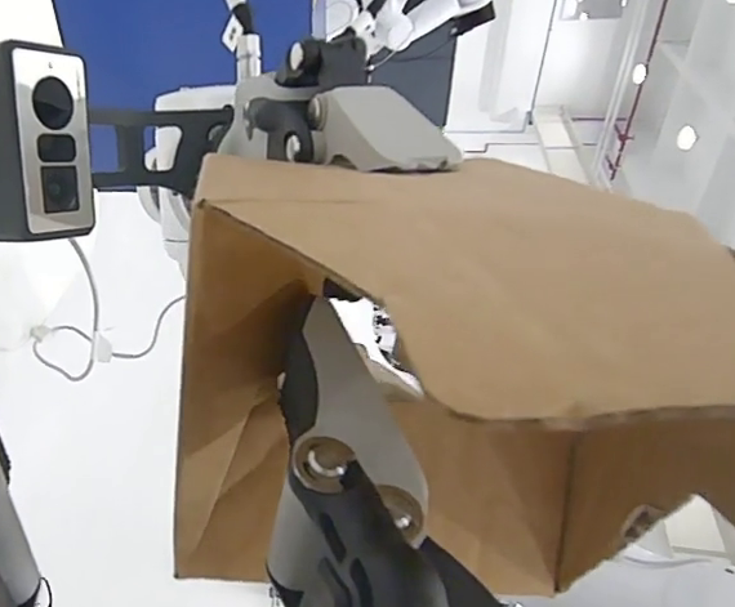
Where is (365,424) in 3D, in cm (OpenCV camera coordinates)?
(0.0, 2.0, 10.6)

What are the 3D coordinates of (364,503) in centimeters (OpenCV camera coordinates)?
(0.0, 2.8, 8.9)

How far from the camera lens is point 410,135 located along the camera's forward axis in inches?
6.79

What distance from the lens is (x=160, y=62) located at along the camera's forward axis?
1.01 metres

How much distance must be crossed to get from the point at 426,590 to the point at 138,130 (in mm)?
232

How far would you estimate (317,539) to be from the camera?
8.6 centimetres

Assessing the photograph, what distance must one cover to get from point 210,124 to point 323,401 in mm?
199

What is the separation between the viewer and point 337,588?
0.08 meters

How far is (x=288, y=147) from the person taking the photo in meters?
0.20

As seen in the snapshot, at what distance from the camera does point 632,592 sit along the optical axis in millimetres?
508

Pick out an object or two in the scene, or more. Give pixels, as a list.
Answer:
- carton (228, 393)

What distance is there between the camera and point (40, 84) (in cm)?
18.4

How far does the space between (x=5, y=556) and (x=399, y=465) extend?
2.41 inches

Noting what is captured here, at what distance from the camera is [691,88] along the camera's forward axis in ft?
24.49
